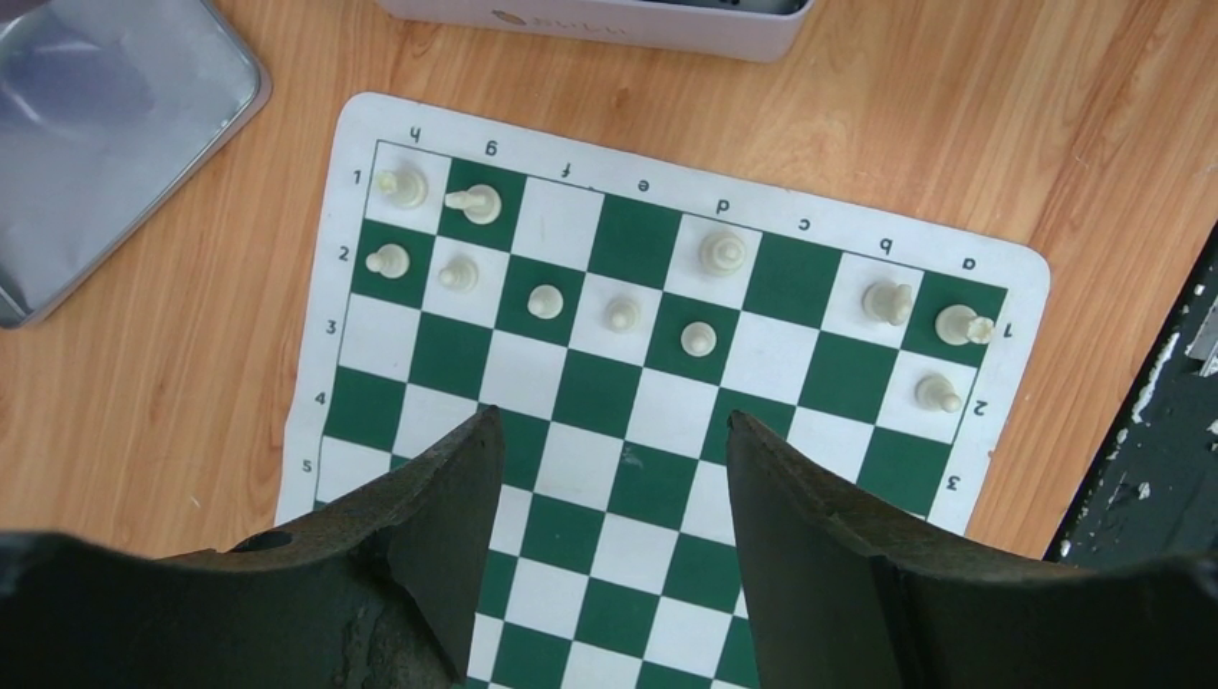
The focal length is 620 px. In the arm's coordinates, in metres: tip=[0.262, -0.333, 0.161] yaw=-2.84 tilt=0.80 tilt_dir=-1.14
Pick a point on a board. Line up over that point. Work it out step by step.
Board: at (833, 376)
Going straight down, the gripper lands at: (656, 356)
Error right in the image ≈ 0.082 m
Error up in the image ≈ -0.008 m
Image right, in the arm's axes = (cos(yaw), sin(yaw)) = (cos(-2.84), sin(-2.84)) = (-0.955, -0.297)
Image up, in the arm's axes = (-sin(yaw), cos(yaw)) = (0.297, -0.955)
Move = error right × image right + error up × image up = 0.082 × (-0.955, -0.297) + (-0.008) × (0.297, -0.955) = (-0.081, -0.017) m
New position = tip + move = (0.262, -0.333) + (-0.081, -0.017) = (0.181, -0.350) m
Distance to move = √((-0.081)² + (-0.017)²) = 0.083 m
Lined up before moving (within 0.02 m)? 0.083 ≥ 0.02, so no
